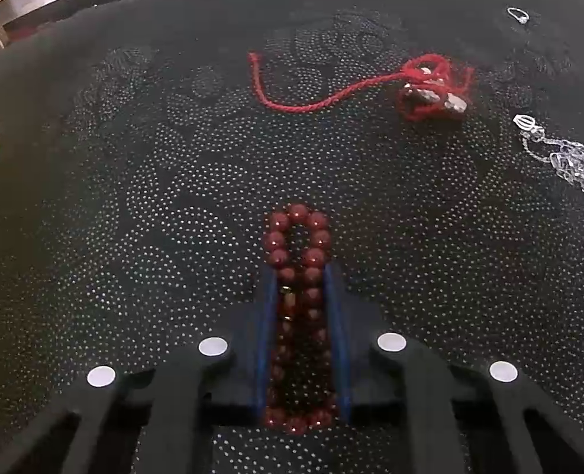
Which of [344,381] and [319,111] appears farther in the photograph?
[319,111]

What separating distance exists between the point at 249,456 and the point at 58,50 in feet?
1.019

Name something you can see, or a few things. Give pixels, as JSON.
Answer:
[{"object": "red bead bracelet", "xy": [298, 240]}]

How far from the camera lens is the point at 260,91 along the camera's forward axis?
0.177m

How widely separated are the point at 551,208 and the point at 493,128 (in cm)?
5.2

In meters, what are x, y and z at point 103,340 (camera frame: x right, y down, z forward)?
(-0.074, 0.044, 0.127)

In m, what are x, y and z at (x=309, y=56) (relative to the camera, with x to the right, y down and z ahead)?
(0.010, -0.103, 0.191)

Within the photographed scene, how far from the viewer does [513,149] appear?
0.153 m

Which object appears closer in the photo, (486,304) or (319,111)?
(486,304)

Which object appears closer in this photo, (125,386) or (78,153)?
(125,386)

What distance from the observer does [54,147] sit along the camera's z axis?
0.174 meters

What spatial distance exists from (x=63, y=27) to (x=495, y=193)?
1.198 feet

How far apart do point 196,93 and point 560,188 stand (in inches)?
7.81

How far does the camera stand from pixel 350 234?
14.1cm

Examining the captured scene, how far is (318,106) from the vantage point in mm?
169

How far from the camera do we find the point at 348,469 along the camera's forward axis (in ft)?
0.339

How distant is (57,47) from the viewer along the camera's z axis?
22.9 cm

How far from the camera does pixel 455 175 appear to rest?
0.490 feet
